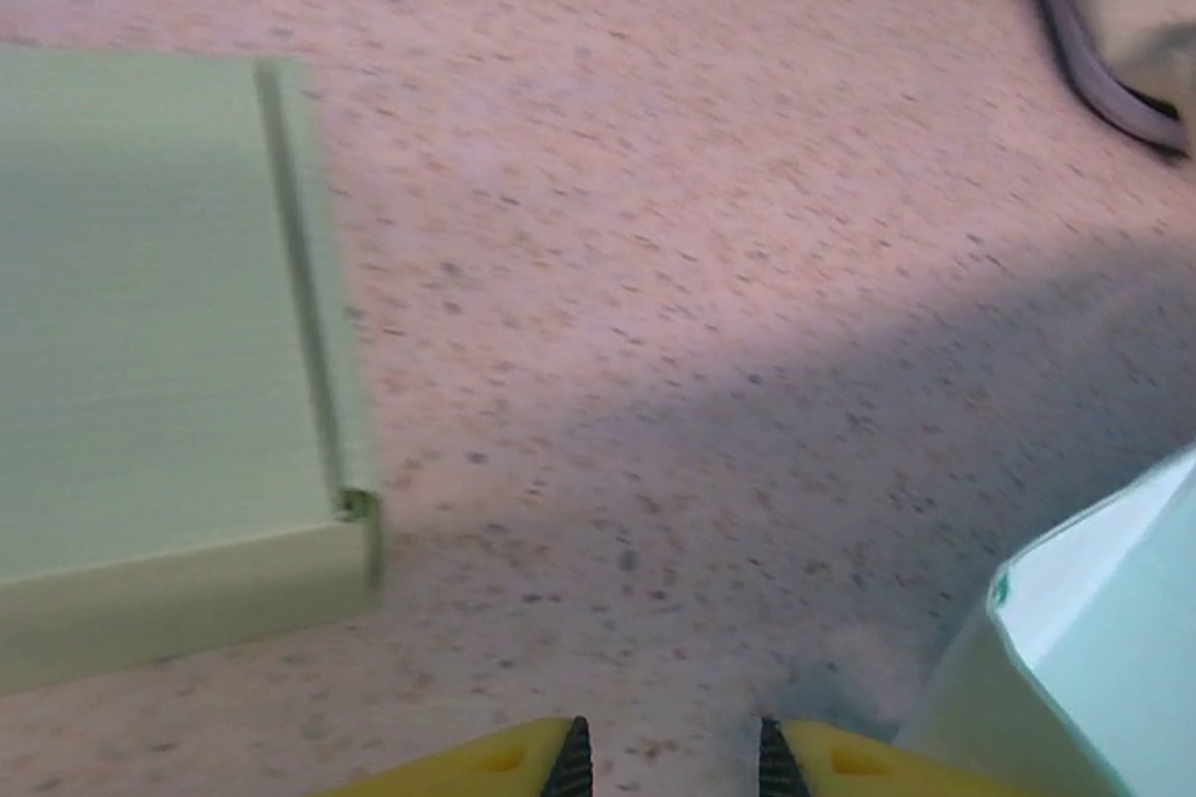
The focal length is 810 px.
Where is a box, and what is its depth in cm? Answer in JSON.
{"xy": [192, 508], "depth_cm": 11.3}
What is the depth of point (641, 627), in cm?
16.6
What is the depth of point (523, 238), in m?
0.21
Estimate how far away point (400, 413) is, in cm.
17.3
